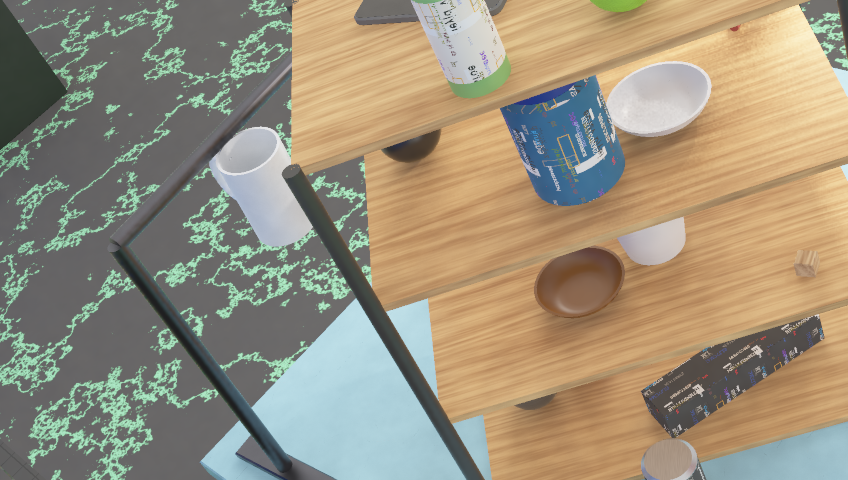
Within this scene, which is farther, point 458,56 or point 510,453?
point 510,453

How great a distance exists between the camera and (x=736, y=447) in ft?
4.321

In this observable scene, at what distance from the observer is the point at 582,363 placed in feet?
4.064

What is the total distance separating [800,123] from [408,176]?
37.3 centimetres

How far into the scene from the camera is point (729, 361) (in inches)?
52.89

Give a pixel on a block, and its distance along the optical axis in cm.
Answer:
(806, 263), 119.9 cm

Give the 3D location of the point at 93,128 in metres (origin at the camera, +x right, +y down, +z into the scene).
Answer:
(-0.922, -0.311, 3.568)

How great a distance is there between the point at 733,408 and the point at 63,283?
7.007 ft

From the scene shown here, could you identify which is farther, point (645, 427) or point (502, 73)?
point (645, 427)

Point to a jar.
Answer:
(567, 142)

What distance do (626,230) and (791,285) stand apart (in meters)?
0.213

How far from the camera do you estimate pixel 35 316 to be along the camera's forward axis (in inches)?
120.54

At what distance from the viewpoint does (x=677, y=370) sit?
53.54 inches

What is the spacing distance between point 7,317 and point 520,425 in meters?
2.003

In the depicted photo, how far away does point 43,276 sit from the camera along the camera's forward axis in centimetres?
316.4

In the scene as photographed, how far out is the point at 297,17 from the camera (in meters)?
1.191

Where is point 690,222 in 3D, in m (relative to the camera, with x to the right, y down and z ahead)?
(0.274, -0.018, 1.315)

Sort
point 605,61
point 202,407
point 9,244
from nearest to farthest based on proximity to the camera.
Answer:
point 605,61, point 202,407, point 9,244

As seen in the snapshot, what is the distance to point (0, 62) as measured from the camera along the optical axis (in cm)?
359.1
